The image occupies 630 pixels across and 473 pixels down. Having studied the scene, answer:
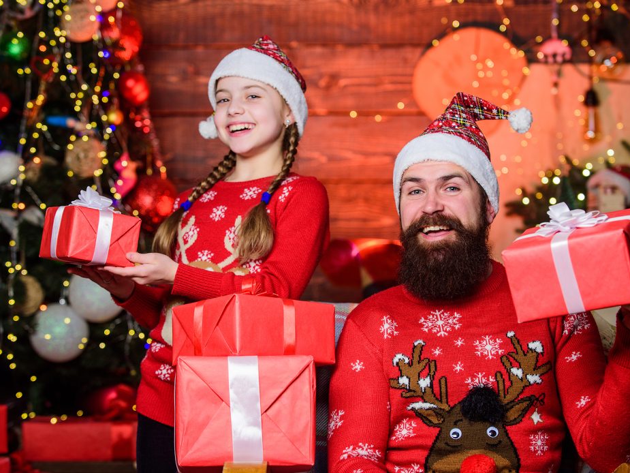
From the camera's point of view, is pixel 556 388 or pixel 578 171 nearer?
pixel 556 388

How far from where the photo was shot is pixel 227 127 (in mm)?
2140

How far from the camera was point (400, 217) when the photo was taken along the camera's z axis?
205 cm

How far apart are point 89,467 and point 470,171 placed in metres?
2.10

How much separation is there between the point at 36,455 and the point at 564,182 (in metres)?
2.65

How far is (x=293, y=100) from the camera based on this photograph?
2208 millimetres

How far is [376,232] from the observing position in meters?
4.06

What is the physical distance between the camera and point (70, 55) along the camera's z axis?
3.44 m

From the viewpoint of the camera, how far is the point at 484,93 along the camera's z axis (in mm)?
4023

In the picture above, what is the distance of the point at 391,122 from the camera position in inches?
160

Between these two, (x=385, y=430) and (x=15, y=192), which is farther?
(x=15, y=192)

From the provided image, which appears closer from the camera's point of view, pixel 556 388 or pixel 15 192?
pixel 556 388

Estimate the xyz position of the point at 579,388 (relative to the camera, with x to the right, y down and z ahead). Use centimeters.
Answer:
(58, 34, 176)

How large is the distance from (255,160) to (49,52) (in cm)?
171

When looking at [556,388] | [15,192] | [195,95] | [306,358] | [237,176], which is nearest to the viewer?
[306,358]

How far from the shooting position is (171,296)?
6.81ft

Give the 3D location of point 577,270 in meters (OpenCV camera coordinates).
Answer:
(0.46, 0.06, 1.40)

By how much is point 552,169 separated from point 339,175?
3.52 ft

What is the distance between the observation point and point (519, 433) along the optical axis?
1753mm

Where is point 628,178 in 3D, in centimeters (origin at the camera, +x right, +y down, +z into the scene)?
(143, -27, 364)

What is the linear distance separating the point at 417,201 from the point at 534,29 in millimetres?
2497

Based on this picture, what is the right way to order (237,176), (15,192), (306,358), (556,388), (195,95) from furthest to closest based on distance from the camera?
(195,95), (15,192), (237,176), (556,388), (306,358)

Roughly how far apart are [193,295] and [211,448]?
45 cm
